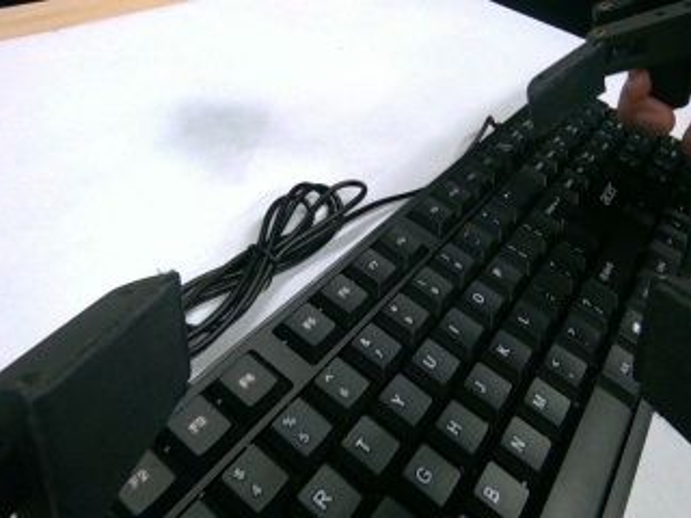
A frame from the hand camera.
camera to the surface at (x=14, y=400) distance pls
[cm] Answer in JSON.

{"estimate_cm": 5.5}

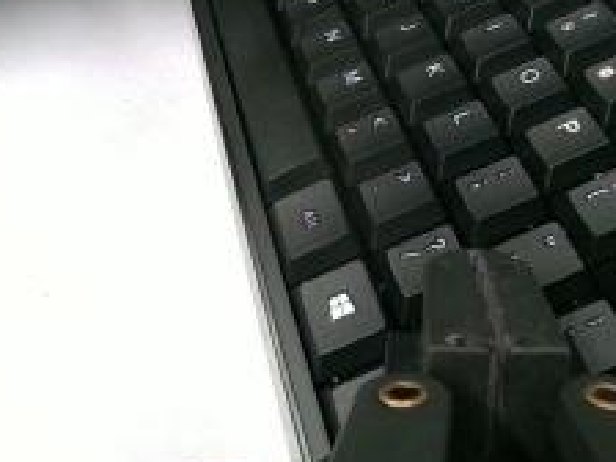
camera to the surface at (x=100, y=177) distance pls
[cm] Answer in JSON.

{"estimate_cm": 19.3}

